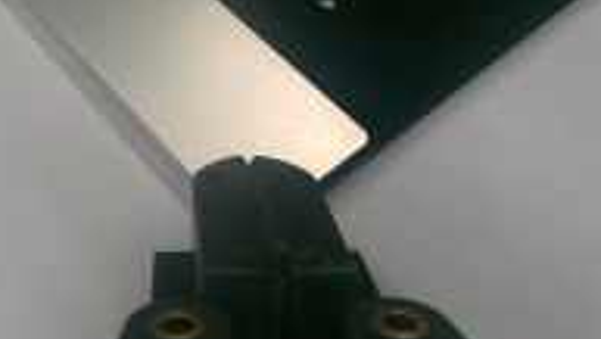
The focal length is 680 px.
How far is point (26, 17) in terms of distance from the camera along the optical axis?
5.32 inches

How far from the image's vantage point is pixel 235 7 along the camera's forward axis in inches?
5.57

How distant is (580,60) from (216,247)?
96 millimetres

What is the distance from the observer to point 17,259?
109mm

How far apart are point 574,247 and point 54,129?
0.306 feet

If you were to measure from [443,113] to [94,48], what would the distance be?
69mm

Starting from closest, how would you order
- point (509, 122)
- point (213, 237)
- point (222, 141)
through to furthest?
point (213, 237) < point (222, 141) < point (509, 122)

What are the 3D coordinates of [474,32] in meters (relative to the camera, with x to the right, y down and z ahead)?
(0.034, -0.028, 0.143)

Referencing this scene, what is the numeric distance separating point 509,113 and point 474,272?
0.034 m

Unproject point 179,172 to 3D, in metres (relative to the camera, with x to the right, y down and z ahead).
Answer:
(-0.021, 0.001, 0.116)

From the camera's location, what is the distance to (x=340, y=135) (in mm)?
124

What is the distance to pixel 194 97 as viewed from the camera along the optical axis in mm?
128

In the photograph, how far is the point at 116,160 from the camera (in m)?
0.120

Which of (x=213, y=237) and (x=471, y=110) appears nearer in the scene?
(x=213, y=237)

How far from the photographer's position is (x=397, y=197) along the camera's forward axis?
0.122 metres

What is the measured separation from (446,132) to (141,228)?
5.9 centimetres

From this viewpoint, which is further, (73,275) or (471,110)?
(471,110)

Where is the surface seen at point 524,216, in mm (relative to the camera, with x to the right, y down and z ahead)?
(37, 8, 122)

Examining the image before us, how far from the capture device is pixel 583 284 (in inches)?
4.61

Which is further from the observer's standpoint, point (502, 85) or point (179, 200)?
point (502, 85)

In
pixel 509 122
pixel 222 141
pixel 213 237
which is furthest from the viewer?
pixel 509 122

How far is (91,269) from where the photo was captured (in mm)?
110

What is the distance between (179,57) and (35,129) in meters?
0.031
